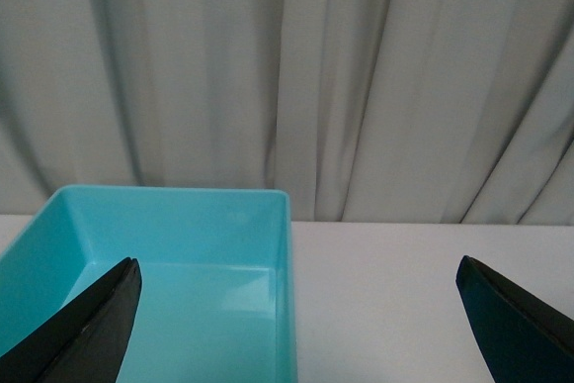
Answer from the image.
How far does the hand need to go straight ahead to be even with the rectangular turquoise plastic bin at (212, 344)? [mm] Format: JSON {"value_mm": 166}
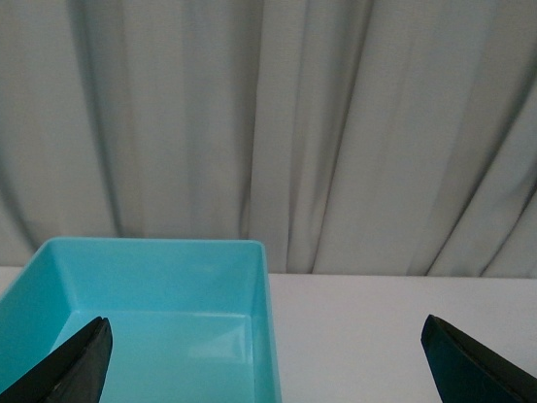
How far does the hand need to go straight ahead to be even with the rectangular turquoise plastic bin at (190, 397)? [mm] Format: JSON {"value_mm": 167}
